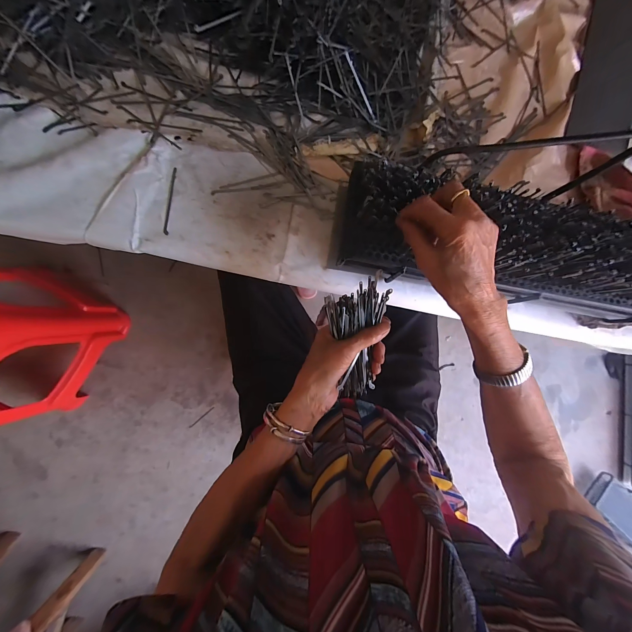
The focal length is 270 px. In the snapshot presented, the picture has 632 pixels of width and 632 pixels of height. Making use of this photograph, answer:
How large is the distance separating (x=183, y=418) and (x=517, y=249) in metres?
1.088

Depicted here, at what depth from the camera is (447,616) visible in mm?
167

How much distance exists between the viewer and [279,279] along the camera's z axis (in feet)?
1.463

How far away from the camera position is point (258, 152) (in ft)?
1.444

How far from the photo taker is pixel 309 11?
386 mm

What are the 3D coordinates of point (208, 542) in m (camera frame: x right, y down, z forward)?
(-0.110, 0.231, 0.272)

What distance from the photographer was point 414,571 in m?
0.194

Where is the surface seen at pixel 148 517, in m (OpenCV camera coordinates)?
(-0.602, 0.726, 0.957)

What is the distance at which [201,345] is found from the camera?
3.240 feet

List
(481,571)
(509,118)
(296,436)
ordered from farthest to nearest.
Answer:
(509,118), (296,436), (481,571)

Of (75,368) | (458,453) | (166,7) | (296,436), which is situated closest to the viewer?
(296,436)

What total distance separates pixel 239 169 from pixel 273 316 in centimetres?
25.6

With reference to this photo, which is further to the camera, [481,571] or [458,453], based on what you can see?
[458,453]

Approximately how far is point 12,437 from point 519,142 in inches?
64.82

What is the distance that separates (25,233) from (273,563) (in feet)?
1.787

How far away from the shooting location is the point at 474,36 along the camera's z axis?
498mm

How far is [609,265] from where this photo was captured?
365mm

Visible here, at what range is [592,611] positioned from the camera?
0.178 metres

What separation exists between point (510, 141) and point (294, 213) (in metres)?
0.432

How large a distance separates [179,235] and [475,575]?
516mm

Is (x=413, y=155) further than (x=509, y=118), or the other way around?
(x=509, y=118)

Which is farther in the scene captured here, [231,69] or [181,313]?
[181,313]

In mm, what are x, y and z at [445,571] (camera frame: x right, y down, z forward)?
(92, 181, 189)
